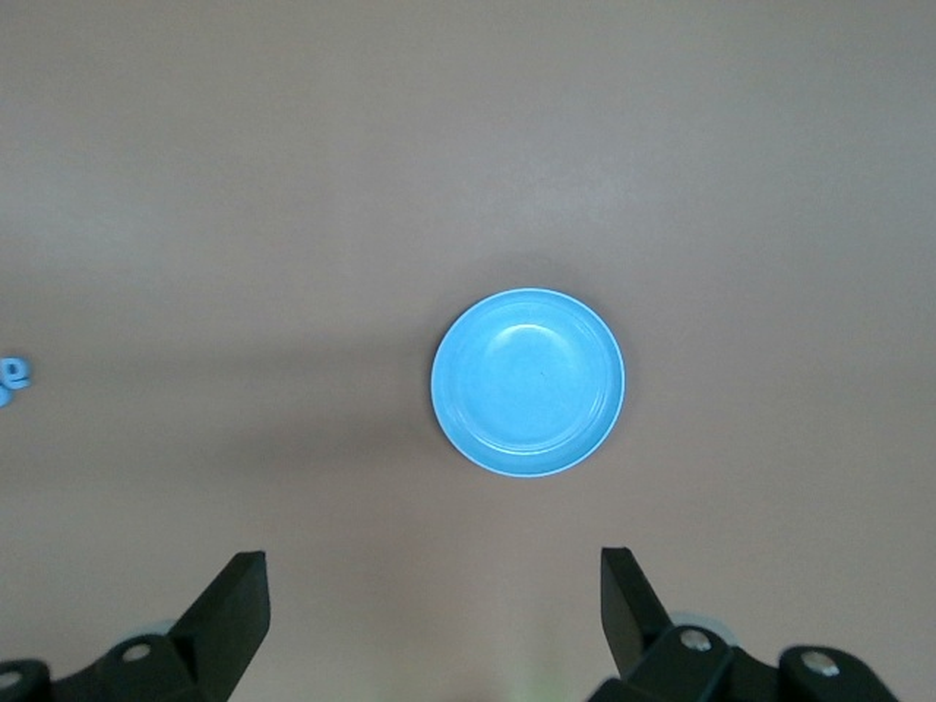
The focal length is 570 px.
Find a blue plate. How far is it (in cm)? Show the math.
Pixel: (528, 369)
Endpoints: (432, 382), (623, 382)
Size in the image = 623 - 432 = 191 px
Physical size ≈ 19.6 cm
Distance = focal length · physical size / size in the image = 570 · 19.6 / 191 = 58.5 cm
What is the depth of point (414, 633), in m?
0.651
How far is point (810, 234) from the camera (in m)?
0.578
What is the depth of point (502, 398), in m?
0.598
